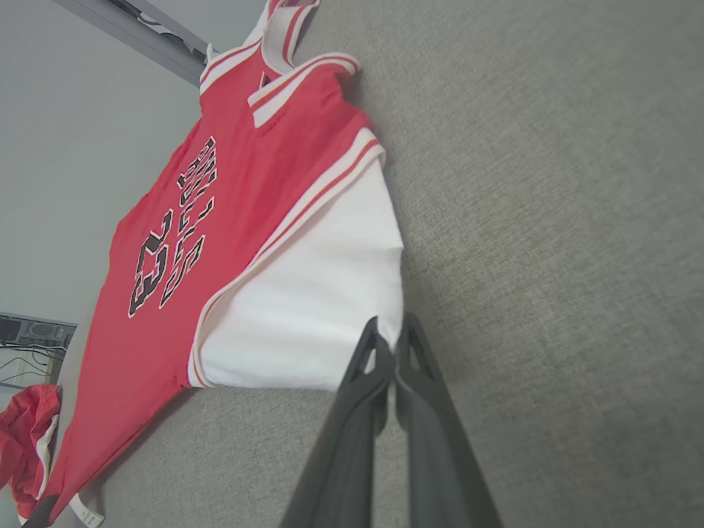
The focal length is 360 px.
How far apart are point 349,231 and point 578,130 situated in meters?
0.087

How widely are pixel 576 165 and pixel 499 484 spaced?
0.093 m

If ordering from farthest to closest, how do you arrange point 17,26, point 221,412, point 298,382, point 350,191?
point 17,26
point 221,412
point 350,191
point 298,382

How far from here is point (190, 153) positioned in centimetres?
35.0

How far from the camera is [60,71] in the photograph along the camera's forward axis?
593 mm

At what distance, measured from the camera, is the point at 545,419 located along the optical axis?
8.7 centimetres

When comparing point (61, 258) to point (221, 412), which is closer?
point (221, 412)

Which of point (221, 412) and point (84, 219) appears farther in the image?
point (84, 219)

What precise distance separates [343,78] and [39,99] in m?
0.665

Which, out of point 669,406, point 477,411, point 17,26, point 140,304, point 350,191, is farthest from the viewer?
point 17,26

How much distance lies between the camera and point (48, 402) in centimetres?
49.4

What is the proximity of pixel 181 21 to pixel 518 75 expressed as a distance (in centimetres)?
60.3

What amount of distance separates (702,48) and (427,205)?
0.087 metres

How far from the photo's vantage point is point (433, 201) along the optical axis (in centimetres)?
13.4

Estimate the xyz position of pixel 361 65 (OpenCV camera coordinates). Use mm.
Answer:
(6, -105, 200)

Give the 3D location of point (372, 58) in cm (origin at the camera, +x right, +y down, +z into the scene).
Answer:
(1.1, -10.6, 19.5)

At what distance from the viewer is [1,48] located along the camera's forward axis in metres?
0.553

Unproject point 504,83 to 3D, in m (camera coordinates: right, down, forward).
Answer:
(0.054, -0.064, 0.128)

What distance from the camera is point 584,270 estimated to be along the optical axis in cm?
9.1

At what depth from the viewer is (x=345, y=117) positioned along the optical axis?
0.584 feet

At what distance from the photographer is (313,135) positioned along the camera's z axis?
0.180 meters

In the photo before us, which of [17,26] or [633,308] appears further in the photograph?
[17,26]

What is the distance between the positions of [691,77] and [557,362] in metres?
0.082
